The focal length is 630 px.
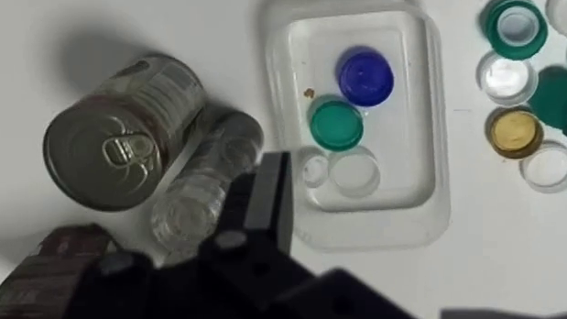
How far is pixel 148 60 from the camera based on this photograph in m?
0.463

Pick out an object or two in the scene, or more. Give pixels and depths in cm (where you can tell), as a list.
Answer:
- clear cap [354, 172]
- blue cap [365, 78]: 45.4 cm
- clear plastic container [405, 174]
- green cap [337, 126]: 47.0 cm
- gold cap [515, 133]: 45.9 cm

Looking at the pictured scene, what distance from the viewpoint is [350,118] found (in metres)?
0.467

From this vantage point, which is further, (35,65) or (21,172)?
(21,172)

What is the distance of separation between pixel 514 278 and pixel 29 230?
0.412 meters

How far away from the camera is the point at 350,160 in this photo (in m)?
0.488

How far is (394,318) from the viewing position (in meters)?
0.089

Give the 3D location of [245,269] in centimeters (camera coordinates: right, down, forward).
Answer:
(-0.6, 1.8, 10.9)

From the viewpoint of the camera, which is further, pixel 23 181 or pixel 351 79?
pixel 23 181

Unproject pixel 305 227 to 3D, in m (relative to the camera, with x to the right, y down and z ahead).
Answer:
(0.019, 0.055, 0.521)

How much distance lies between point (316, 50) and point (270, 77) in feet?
0.134

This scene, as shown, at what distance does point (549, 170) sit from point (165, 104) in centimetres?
29.0

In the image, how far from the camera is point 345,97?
1.499 feet

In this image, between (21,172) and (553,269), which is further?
(21,172)

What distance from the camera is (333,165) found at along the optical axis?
19.34 inches

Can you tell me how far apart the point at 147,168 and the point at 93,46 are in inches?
5.42

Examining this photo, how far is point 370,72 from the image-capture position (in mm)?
452

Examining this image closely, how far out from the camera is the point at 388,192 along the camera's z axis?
0.499 metres
